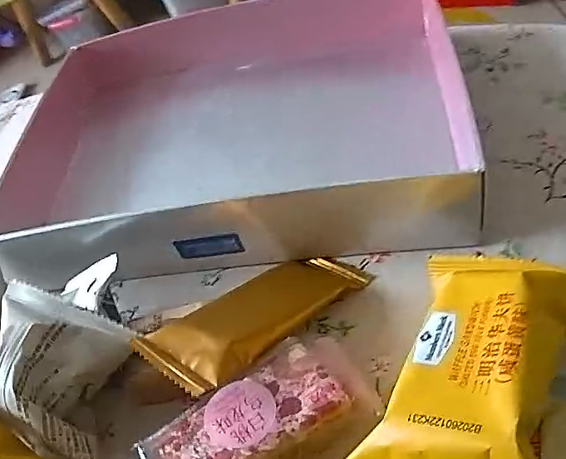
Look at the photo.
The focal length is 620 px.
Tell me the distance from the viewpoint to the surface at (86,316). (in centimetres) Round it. 25 centimetres
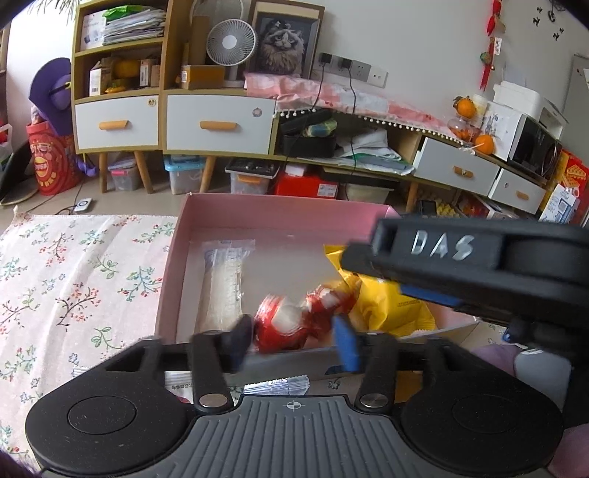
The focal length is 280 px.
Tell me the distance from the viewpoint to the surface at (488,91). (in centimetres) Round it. 97 centimetres
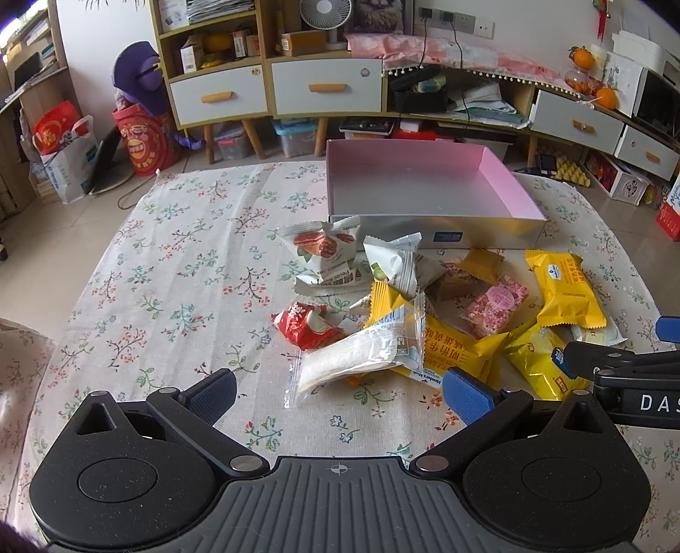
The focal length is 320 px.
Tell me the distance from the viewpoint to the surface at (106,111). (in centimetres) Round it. 105 centimetres
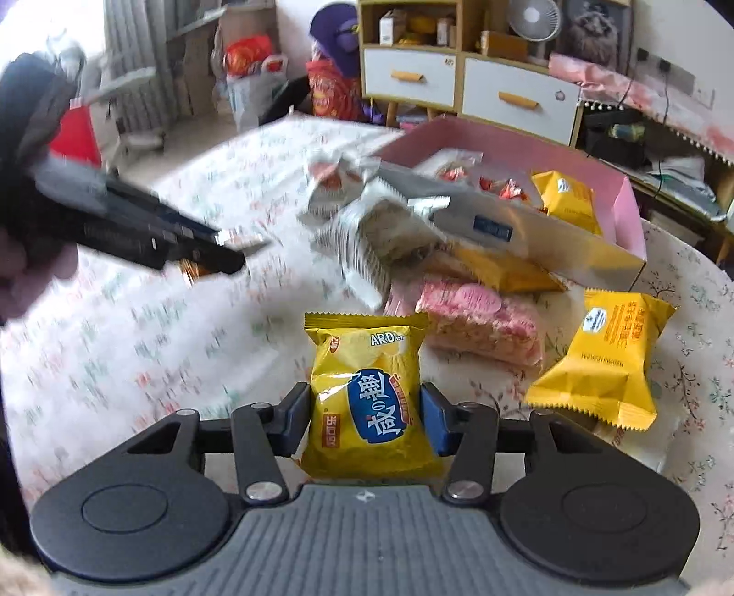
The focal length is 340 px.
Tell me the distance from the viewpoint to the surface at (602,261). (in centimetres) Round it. 21 centimetres
